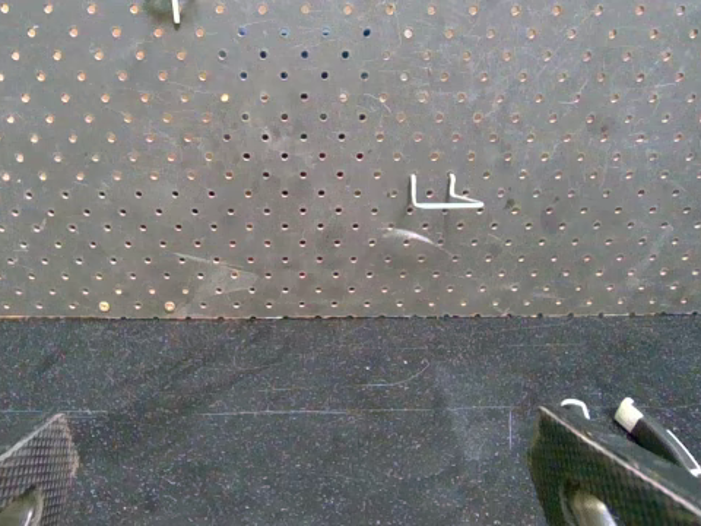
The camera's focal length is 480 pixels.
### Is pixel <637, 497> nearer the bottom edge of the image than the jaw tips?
yes

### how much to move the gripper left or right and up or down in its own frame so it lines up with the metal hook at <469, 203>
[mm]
right 111 mm / down 37 mm

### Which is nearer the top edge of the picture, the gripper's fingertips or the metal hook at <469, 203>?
the metal hook at <469, 203>

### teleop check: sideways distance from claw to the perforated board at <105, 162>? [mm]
left 141 mm

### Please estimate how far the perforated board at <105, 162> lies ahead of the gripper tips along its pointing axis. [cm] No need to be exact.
24 cm

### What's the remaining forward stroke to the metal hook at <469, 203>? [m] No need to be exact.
0.26 m

